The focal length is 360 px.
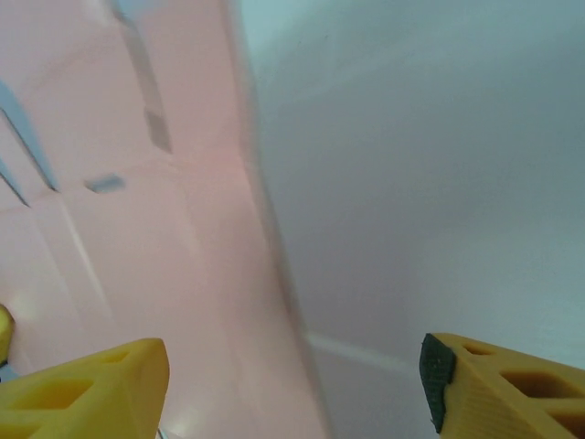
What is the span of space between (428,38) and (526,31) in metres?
0.059

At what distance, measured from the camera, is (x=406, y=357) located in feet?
0.642

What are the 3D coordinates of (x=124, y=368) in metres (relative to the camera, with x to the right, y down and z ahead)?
(-0.036, 0.031, 0.075)

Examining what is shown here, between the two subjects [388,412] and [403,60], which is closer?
[388,412]

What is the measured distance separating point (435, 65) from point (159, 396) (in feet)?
0.730

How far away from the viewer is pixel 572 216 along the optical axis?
15.0cm

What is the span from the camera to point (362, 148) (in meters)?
0.249

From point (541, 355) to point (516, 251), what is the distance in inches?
1.78

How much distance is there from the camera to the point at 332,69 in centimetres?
28.9

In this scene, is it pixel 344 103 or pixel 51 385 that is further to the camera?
pixel 344 103

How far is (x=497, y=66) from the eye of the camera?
0.611ft

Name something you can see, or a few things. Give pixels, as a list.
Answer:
- pink sheet (137, 228)

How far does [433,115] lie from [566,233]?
0.315 ft

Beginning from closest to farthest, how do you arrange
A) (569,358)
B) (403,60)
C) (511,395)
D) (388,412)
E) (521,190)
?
(511,395), (569,358), (521,190), (388,412), (403,60)

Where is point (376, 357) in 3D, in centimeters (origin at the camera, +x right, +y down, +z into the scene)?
(4.8, 8.1, 21.0)

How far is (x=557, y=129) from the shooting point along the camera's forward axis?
160mm

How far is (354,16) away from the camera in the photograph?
28.0 cm

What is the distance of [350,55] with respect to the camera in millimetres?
275
